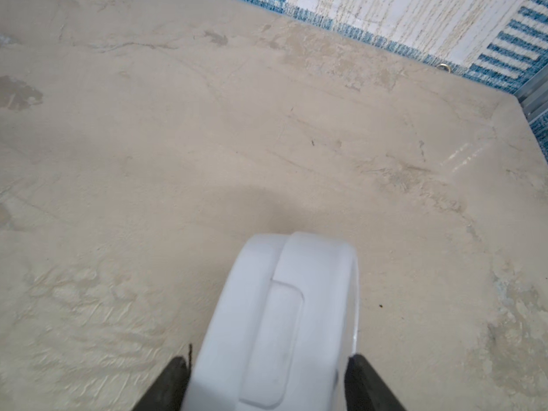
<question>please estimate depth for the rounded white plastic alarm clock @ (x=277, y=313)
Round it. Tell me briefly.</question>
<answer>Its depth is about 9 centimeters.</answer>
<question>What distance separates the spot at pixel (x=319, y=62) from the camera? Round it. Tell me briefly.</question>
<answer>Roughly 30 centimeters from the viewpoint.</answer>
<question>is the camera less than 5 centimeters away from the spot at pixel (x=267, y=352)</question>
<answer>no</answer>
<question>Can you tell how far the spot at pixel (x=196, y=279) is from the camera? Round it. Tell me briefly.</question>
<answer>That's 17 centimeters.</answer>
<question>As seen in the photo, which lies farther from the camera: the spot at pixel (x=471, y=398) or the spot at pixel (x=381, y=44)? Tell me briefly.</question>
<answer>Farther: the spot at pixel (x=381, y=44)</answer>
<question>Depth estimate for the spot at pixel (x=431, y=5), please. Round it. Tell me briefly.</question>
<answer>Roughly 35 centimeters from the viewpoint.</answer>
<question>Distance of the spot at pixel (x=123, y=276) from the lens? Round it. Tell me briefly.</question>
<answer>It's roughly 16 centimeters from the lens.</answer>
